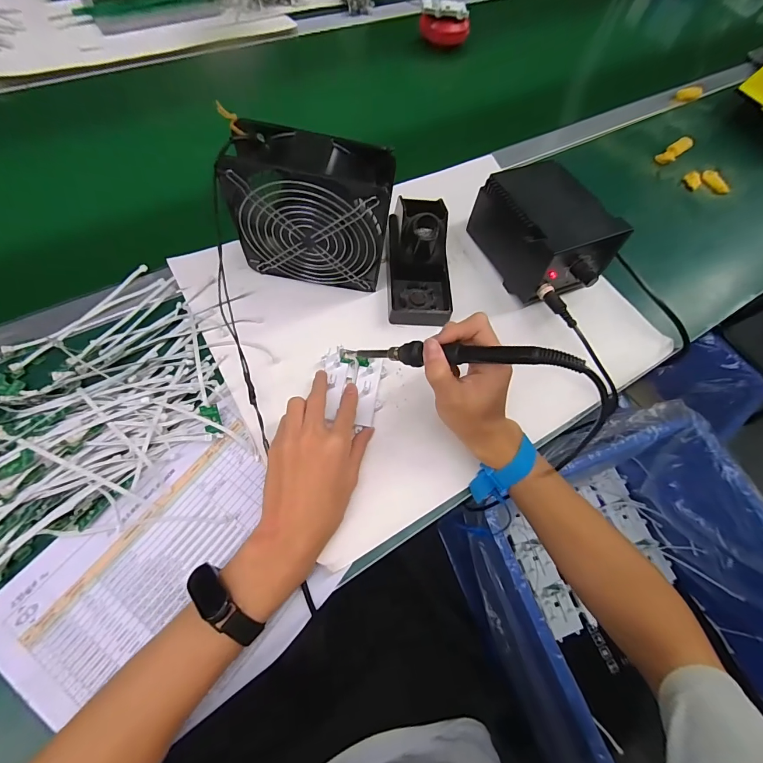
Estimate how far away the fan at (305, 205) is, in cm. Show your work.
Edge pixels: (216, 171), (390, 204)
Actual span across the line of sight ≈ 18.7 cm
Span in the image = √((390 - 216)² + (204 - 171)²) = 177 px
Focal length ≈ 370 px
Distance from the camera = focal length × actual span / span in the image = 370 × 18.7 / 177 = 39.1 cm
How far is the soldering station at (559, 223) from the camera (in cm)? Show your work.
Edge pixels: (486, 181), (597, 280)
Actual span across the line of sight ≈ 18.0 cm
Span in the image = √((597 - 486)² + (280 - 181)²) = 149 px
Distance from the camera = focal length × actual span / span in the image = 370 × 18.0 / 149 = 44.7 cm
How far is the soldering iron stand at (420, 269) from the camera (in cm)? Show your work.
Edge pixels: (417, 199), (420, 325)
Actual span across the line of sight ≈ 14.4 cm
Span in the image = √((420 - 417)² + (325 - 199)²) = 126 px
Distance from the camera = focal length × actual span / span in the image = 370 × 14.4 / 126 = 42.3 cm
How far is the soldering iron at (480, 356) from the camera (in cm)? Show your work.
Edge pixels: (340, 351), (584, 361)
Actual span across the line of sight ≈ 20.2 cm
Span in the image = √((584 - 340)² + (361 - 351)²) = 244 px
Distance from the camera = focal length × actual span / span in the image = 370 × 20.2 / 244 = 30.6 cm
